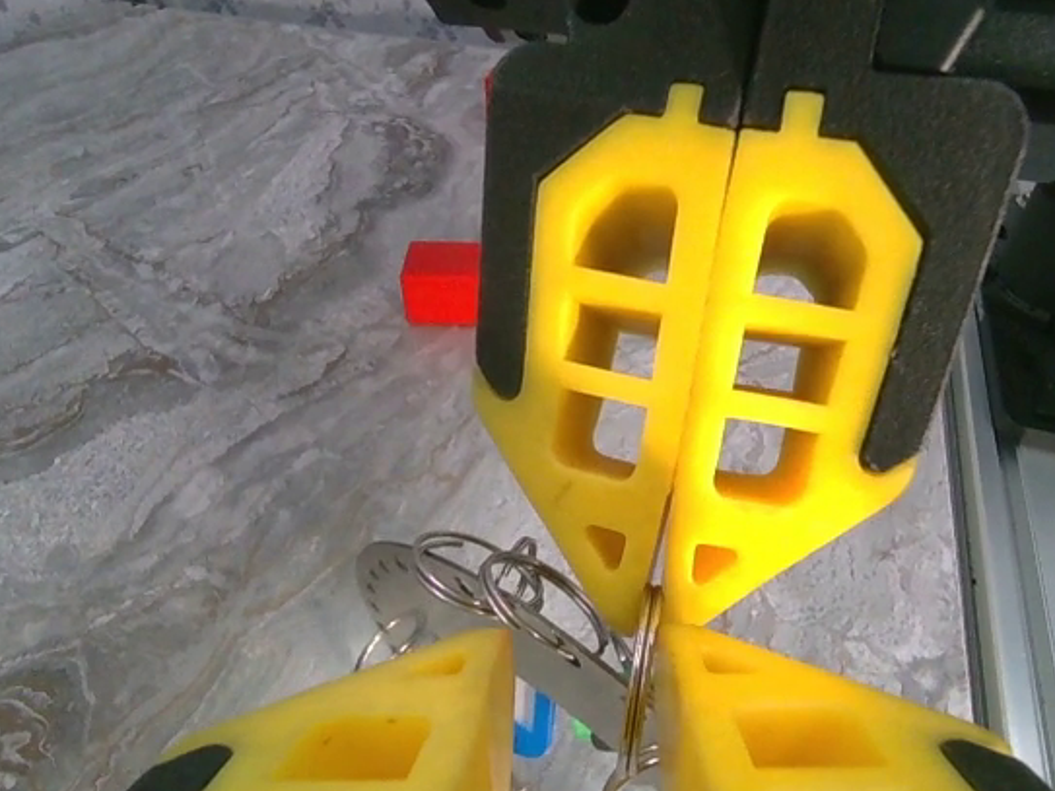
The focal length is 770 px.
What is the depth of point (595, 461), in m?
0.094
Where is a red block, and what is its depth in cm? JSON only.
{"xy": [440, 269], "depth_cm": 35.3}
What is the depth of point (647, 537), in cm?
9.1
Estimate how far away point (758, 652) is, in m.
0.081
